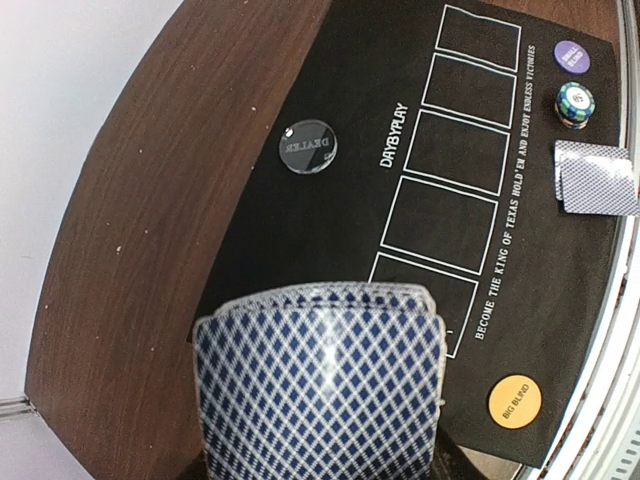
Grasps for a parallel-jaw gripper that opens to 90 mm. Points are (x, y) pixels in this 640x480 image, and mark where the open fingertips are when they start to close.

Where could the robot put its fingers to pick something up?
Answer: [[547, 91], [593, 129]]

